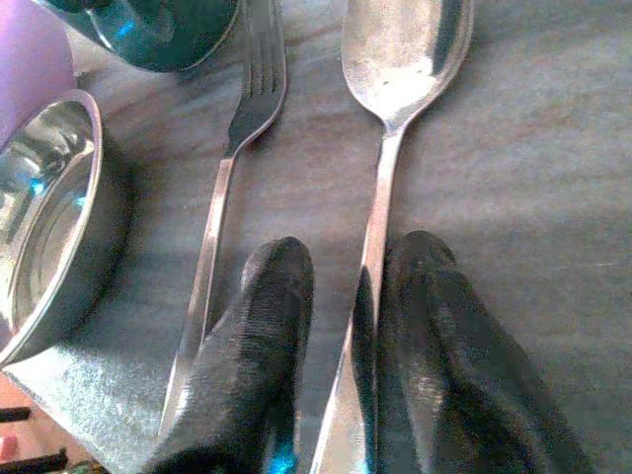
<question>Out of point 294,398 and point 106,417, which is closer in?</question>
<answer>point 294,398</answer>
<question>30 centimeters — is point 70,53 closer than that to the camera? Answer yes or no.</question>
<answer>yes</answer>
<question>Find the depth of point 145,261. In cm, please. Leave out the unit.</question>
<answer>15.9</answer>
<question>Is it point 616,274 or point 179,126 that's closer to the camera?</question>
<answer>point 616,274</answer>
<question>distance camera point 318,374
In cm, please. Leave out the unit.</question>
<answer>10.1</answer>
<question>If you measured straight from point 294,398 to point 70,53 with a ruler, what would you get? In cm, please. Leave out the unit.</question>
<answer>26.2</answer>
